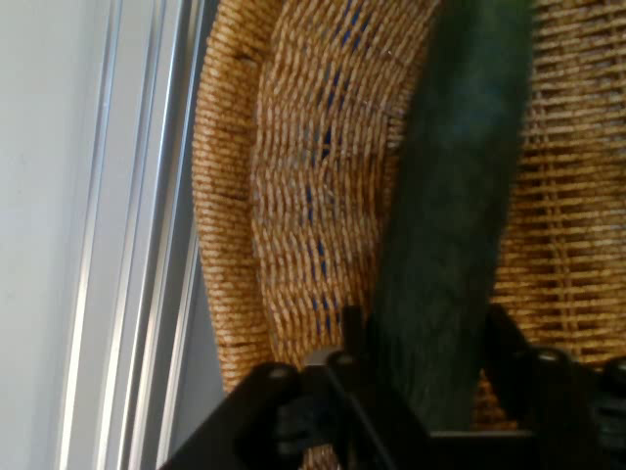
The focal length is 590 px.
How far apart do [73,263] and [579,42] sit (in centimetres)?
29.3

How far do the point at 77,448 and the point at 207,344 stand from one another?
11.0 cm

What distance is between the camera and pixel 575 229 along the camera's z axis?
210 millimetres

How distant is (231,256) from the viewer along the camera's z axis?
7.74 inches

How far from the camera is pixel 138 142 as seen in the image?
33.1cm

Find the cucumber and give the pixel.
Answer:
(449,225)

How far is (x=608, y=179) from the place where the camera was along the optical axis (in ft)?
0.677

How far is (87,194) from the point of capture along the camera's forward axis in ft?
1.150

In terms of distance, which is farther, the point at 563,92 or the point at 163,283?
the point at 163,283

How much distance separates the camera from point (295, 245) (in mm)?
216

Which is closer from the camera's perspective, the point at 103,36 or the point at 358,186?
the point at 358,186

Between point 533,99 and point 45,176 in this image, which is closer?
point 533,99

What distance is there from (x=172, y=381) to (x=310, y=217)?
176mm

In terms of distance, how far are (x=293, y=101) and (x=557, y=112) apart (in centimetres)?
9.3

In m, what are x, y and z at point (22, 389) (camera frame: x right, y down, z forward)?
(-0.184, 0.098, 0.377)

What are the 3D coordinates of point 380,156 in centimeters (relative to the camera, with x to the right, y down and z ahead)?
(2.6, -3.1, 23.0)

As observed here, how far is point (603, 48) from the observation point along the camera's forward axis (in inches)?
7.98

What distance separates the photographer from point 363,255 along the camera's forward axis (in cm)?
22.9
